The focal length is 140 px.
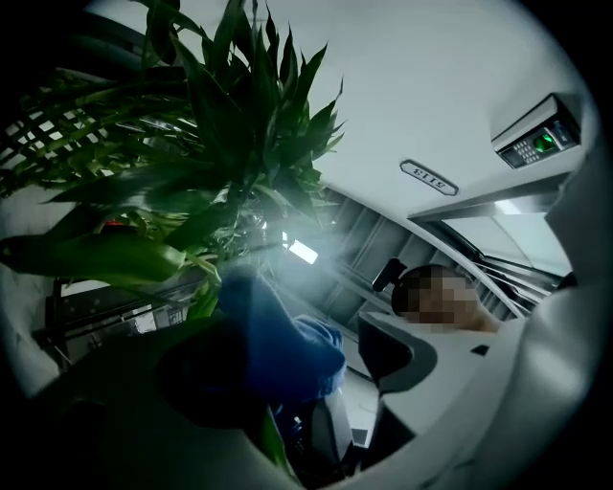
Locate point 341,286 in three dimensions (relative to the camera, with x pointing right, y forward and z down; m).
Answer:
(0.570, 2.157, 0.676)

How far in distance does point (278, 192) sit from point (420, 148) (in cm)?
46.7

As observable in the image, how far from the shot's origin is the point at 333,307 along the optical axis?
2.24m

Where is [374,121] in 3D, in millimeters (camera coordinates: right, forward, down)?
(214, 337, -374)

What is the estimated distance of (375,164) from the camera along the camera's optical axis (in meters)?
0.62

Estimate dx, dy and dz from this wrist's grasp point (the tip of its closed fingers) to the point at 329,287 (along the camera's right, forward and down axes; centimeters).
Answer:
(37.8, 212.2, 65.6)

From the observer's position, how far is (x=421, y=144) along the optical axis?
31.6 centimetres

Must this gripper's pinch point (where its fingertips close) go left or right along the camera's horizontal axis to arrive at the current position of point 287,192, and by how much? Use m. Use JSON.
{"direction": "left", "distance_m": 0.047}

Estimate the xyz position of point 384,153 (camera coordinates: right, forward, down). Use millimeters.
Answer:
(324, 488, -366)

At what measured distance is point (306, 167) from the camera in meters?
0.33

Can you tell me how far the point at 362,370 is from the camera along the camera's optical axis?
1.83 m

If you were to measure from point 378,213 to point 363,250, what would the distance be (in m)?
0.56

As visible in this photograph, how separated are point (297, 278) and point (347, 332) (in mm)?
1179

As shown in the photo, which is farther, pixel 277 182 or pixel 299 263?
pixel 299 263

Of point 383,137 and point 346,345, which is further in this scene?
point 346,345

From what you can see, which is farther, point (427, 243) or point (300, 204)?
point (427, 243)

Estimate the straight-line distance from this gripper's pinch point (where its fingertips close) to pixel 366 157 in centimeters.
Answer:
73.5

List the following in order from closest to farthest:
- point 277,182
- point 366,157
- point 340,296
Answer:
1. point 277,182
2. point 366,157
3. point 340,296

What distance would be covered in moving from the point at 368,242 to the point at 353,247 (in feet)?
0.72

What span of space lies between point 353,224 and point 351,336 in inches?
66.81

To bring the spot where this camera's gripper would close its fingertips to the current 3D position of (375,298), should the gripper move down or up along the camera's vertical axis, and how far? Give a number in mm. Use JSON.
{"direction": "down", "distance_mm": 752}

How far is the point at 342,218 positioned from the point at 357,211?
0.25 meters

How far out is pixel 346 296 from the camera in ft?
7.04

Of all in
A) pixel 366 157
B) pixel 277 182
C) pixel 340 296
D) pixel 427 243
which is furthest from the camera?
pixel 340 296

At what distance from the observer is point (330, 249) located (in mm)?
2179

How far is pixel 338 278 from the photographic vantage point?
2.09 m

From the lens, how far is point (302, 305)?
2086 mm
